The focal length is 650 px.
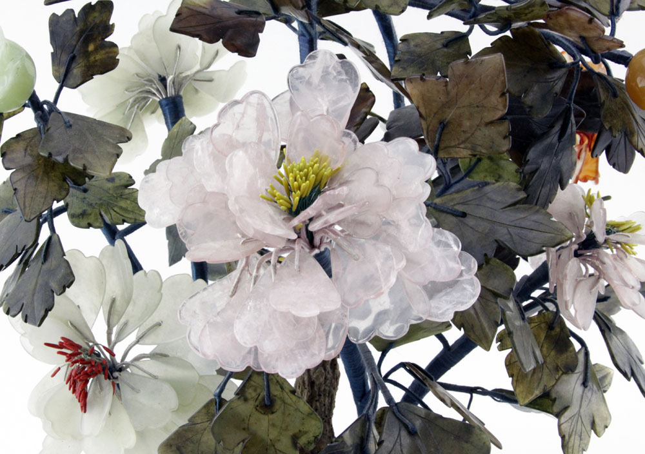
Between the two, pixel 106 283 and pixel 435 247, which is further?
pixel 106 283

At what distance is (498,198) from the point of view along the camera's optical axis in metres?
0.32

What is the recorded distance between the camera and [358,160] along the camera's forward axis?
291 mm

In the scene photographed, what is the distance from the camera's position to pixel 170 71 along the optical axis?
501 mm

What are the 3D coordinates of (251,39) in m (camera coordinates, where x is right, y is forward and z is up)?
(-0.04, 0.34, 0.10)

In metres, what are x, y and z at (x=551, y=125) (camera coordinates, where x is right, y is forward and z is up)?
(0.13, 0.36, 0.06)

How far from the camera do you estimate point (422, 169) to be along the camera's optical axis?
0.29m

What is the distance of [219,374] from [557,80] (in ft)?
1.00

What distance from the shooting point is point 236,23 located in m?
0.34

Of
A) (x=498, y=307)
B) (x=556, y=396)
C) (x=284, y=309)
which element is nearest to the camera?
(x=284, y=309)

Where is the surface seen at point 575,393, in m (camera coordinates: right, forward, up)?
(0.16, 0.41, -0.11)

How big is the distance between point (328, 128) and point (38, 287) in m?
0.19

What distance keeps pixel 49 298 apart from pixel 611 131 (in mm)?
316

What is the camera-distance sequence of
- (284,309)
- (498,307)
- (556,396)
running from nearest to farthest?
(284,309)
(498,307)
(556,396)

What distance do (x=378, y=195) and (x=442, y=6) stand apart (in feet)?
0.42

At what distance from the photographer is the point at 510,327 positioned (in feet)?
1.10

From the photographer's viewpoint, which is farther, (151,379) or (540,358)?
(151,379)

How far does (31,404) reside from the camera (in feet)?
1.45

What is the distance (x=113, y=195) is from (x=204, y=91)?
0.15 meters

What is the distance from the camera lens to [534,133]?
1.23ft

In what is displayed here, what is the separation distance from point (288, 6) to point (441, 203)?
0.13 meters

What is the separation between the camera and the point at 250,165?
0.28 m

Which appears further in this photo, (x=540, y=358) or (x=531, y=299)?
(x=531, y=299)
